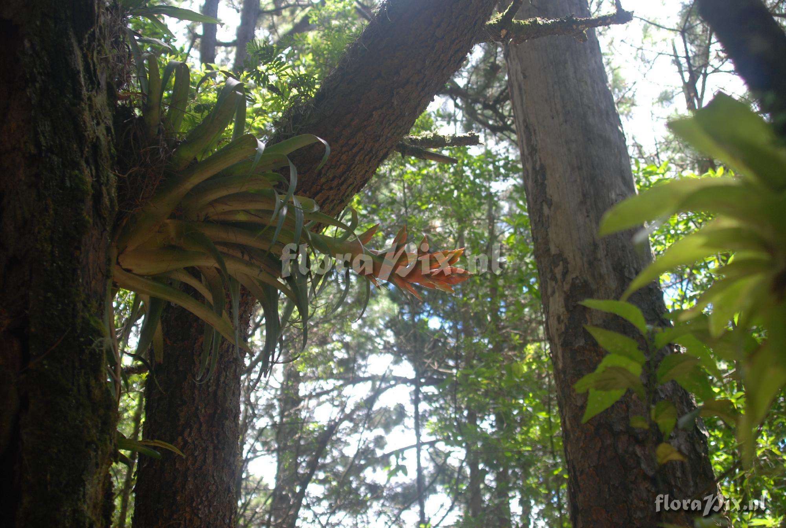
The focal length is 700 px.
Would the orange inflorescence go between two walls 0.3 meters apart? (Y/N)
=> Y
Determine whether the rosette of leaves near (235, 225) is narrower than 0.3 meters. (Y/N)
=> N
What's the z-distance of the tree branch near (434, 142) from the camera?
=> 2.40 meters
what depth is the rosette of leaves near (235, 225) at
=> 1.55 meters
